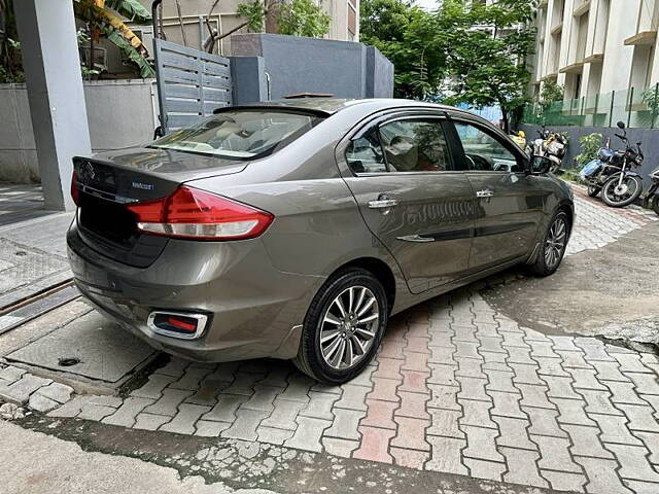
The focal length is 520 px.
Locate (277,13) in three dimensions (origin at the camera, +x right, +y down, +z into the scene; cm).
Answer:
(-117, -526, 1174)

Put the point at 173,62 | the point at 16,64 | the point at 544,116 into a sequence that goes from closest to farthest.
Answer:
the point at 173,62 → the point at 16,64 → the point at 544,116

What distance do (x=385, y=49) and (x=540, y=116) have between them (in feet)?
33.7

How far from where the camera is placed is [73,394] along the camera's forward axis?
299cm

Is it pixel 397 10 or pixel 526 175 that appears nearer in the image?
pixel 526 175

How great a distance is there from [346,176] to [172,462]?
172cm

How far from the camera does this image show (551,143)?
14.2m

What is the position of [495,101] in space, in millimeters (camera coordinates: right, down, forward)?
(8524, -7468, 26672)

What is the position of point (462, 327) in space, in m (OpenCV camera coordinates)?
(1.03, 0.63, 4.04)

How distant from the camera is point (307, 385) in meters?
3.14

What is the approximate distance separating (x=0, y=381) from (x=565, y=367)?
11.5 feet

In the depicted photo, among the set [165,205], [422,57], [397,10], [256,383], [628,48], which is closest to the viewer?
[165,205]

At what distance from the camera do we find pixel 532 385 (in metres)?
3.20

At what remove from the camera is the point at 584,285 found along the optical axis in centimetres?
511

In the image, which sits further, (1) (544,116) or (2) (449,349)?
(1) (544,116)

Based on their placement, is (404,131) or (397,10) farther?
(397,10)

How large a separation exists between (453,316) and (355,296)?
1.46 meters

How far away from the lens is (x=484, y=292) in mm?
4867

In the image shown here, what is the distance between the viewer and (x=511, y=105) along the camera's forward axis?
26.6 m

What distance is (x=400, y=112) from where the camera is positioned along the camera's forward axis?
3531 mm

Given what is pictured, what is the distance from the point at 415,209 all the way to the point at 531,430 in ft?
4.76

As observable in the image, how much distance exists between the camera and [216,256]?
2.42 metres

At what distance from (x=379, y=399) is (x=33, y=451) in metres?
1.79
